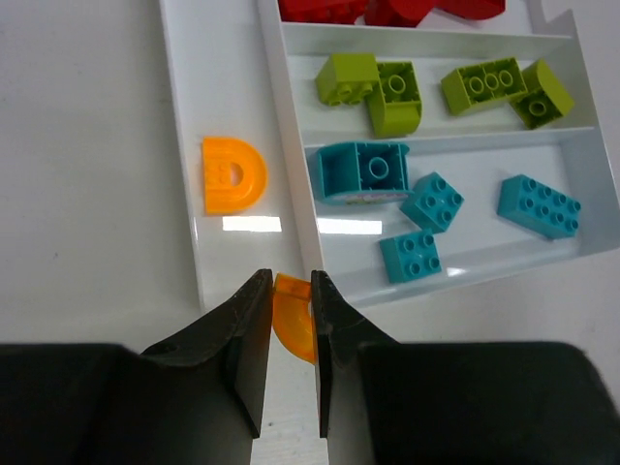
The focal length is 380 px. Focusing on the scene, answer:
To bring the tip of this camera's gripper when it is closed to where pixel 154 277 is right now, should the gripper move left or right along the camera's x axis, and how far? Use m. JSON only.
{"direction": "left", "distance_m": 0.089}

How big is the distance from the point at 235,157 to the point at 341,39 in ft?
0.37

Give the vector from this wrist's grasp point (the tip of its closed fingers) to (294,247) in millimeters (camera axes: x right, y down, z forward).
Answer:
(-6, -10, 102)

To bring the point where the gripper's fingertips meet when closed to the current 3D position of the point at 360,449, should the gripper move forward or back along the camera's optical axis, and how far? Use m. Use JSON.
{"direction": "back", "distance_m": 0.112}

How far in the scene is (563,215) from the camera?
29.8 centimetres

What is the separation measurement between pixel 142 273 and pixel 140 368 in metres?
0.20

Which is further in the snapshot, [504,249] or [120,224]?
[504,249]

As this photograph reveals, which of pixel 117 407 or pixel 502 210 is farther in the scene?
pixel 502 210

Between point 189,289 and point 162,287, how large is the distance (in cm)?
1.6

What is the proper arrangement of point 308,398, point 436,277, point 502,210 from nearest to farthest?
point 308,398
point 436,277
point 502,210

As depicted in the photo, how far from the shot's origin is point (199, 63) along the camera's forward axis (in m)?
0.25

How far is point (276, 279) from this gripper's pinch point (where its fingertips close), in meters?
0.008

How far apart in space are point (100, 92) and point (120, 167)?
1.89 inches

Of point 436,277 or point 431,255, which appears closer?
point 431,255

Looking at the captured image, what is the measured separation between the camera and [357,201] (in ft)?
0.81

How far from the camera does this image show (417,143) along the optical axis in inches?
10.28

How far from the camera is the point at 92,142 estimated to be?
0.23 metres

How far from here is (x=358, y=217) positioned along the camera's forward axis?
0.27 meters

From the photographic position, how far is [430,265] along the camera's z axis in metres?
0.26

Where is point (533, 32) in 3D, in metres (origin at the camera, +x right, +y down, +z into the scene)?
(0.204, -0.189, 0.345)

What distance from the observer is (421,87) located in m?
0.30

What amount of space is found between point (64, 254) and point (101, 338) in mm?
52

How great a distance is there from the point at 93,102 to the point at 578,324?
1.334ft

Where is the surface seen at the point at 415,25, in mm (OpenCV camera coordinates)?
(75, -156, 276)

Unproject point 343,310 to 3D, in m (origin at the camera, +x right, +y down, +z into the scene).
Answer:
(0.008, 0.019, 0.101)

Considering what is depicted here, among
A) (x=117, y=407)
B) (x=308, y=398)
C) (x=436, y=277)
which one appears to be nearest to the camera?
(x=117, y=407)

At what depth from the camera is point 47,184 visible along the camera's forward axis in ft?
0.71
